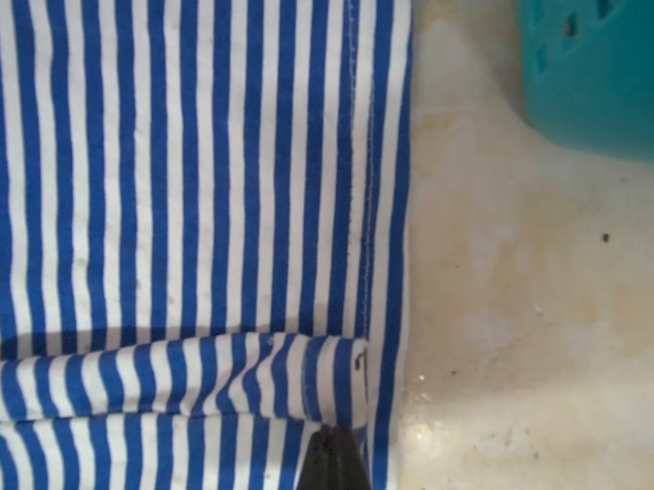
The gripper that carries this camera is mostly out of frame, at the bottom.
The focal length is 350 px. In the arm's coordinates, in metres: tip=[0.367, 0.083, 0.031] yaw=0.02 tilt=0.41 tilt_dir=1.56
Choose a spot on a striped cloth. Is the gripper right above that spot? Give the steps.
Striped cloth: pixel (121, 138)
Going straight down, the gripper lands at: (327, 434)
Error right in the picture: about -0.061 m
Error up in the picture: about 0.084 m
Picture right, in the arm's axes = (cos(yaw), sin(yaw)) = (cos(0.02), sin(0.02)) = (1.000, 0.020)
Picture up, in the arm's axes = (-sin(yaw), cos(yaw)) = (-0.020, 1.000)
Move = error right * picture right + error up * picture up = -0.061 * (1.000, 0.020) + 0.084 * (-0.020, 1.000) = (-0.063, 0.083) m
Target = tip + move = (0.367, 0.083) + (-0.063, 0.083) = (0.304, 0.166) m
Distance to move = sqrt((-0.063)^2 + 0.083^2) = 0.104 m
Lined up (within 0.02 m)? 0.104 >= 0.02, so no
